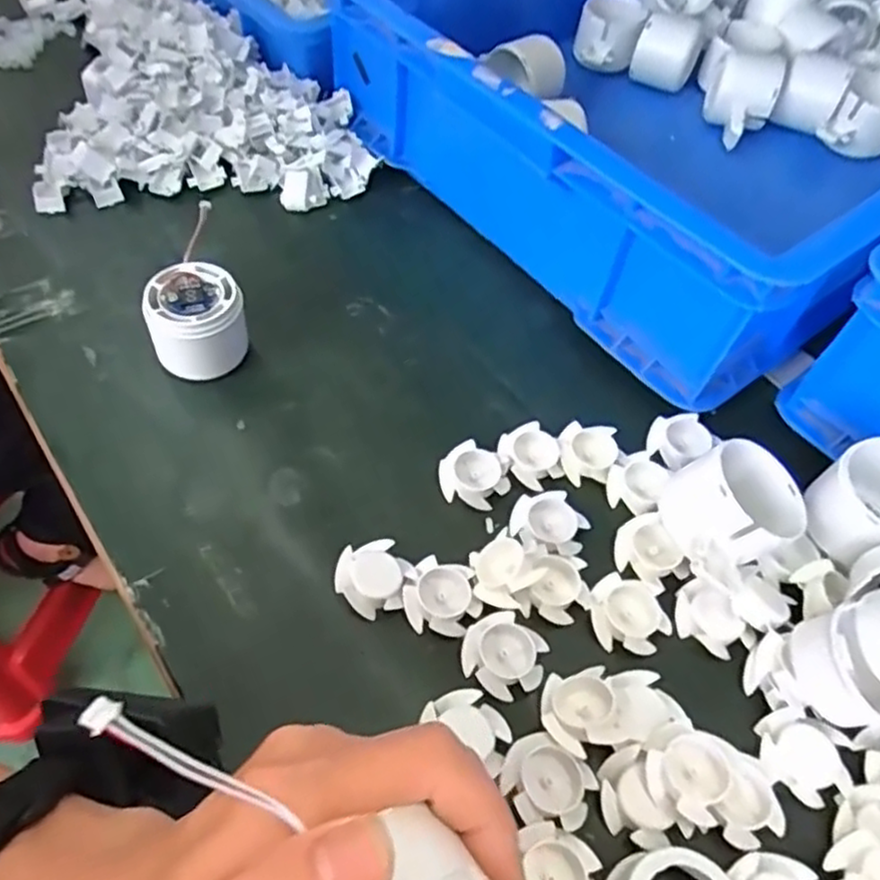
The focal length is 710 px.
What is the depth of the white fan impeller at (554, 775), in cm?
31.6
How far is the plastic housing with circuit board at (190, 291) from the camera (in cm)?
45.5
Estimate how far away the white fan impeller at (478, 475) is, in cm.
41.5
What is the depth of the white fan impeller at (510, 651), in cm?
35.4
